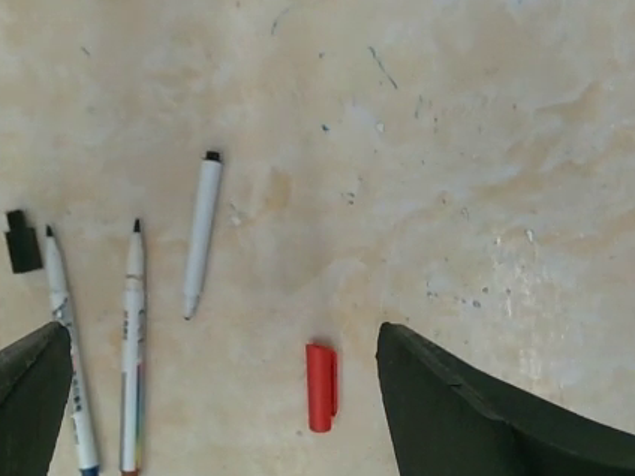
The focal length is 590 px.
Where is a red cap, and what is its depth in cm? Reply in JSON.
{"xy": [322, 358], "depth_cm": 28.0}
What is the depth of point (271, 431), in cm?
29.3
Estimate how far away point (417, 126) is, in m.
0.276
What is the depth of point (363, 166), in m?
0.281
